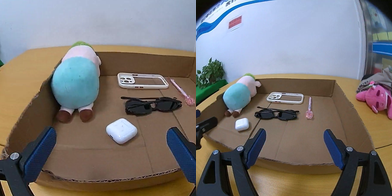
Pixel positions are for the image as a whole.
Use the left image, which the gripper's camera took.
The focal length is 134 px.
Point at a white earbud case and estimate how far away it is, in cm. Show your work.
Location: (121, 131)
Endpoints: (110, 138), (132, 123)
Size in pixels = √((132 - 110)² + (138 - 123)²) = 27 px
Physical size ≈ 4.2 cm
Depth = focal length × physical size / size in pixels = 134 × 4.2 / 27 = 20.8 cm
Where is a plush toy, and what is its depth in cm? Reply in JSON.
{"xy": [76, 86], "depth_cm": 22.8}
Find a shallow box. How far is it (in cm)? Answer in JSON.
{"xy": [148, 62], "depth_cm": 40.7}
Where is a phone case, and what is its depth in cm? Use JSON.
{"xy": [143, 81], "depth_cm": 39.7}
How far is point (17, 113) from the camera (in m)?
0.258
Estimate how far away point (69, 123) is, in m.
0.240
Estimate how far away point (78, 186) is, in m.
0.115
